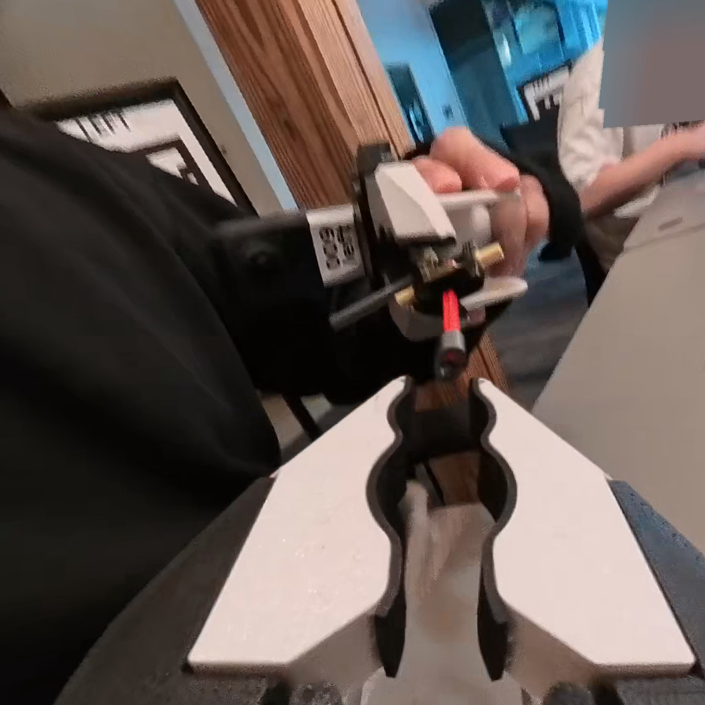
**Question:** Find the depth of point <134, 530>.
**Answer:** Maybe 0.266 m.

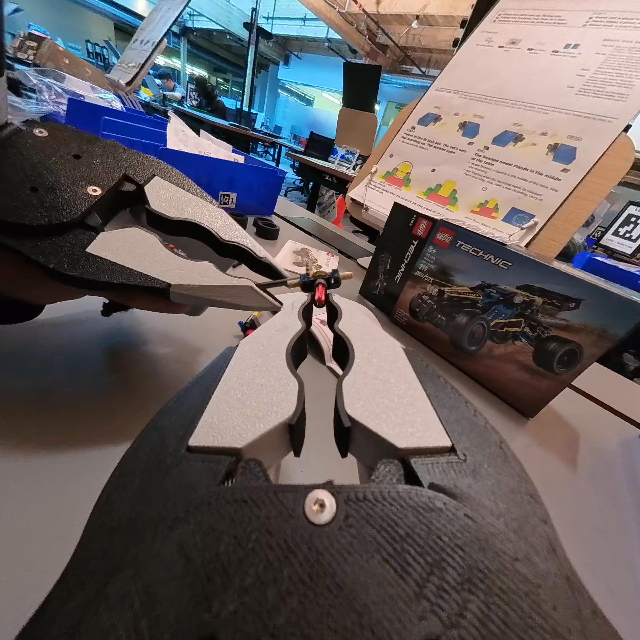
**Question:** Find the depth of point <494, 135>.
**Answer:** Maybe 0.399 m.

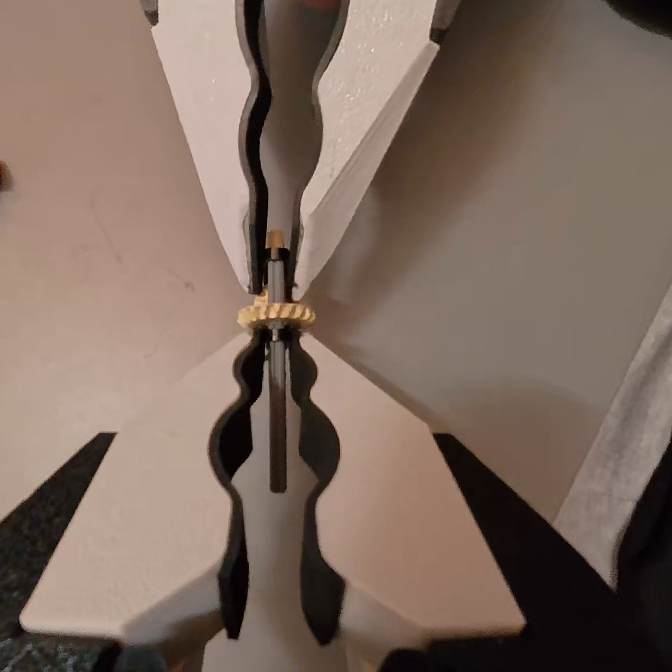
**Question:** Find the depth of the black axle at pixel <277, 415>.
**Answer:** Maybe 0.129 m.

